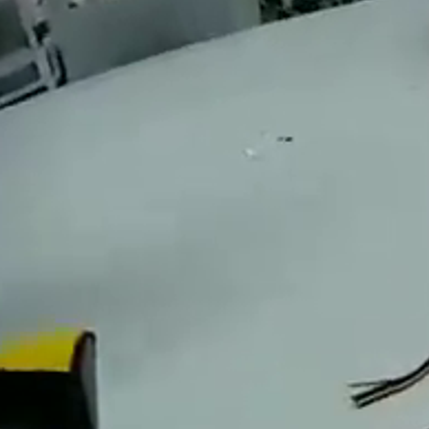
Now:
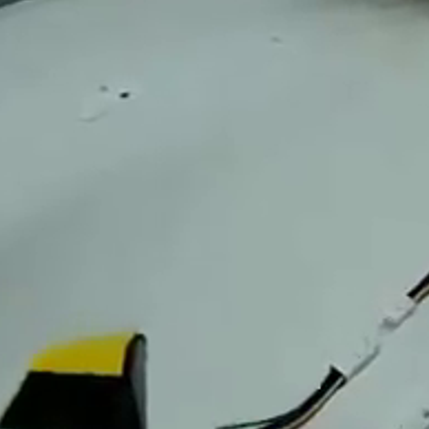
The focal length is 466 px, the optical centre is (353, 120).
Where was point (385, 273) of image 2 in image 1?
out of view
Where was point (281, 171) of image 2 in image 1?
[417, 202]
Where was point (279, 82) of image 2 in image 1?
[418, 128]
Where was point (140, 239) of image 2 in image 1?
[302, 251]
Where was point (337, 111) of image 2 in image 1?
out of view
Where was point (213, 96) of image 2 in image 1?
[363, 139]
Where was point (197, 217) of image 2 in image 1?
[348, 236]
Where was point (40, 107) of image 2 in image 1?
[213, 145]
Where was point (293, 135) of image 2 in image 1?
[427, 174]
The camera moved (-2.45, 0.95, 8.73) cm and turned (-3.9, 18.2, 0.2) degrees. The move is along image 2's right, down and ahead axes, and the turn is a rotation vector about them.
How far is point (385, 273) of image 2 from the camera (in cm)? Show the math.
In image 1: out of view, so can't triangulate
Estimated depth ≈ 26.4 cm
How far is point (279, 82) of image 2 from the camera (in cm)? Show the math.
In image 1: (418, 128)
Lens distortion: small
Corrected for the turn = (418, 128) rotated by (3.9, -18.2, -0.2) degrees = (269, 96)
Shift in y = 96 − 82 = 14 px
Pixels from centre = 96 − 120 = -24 px
Depth = (focal length × move down − pixels from centre × move ahead) ÷ shift = (466 × 0.95 − (-24) × 8.73) ÷ 14 = (442.7 − (-209.52)) ÷ 14 = 652.22 ÷ 14 = 46.6 cm
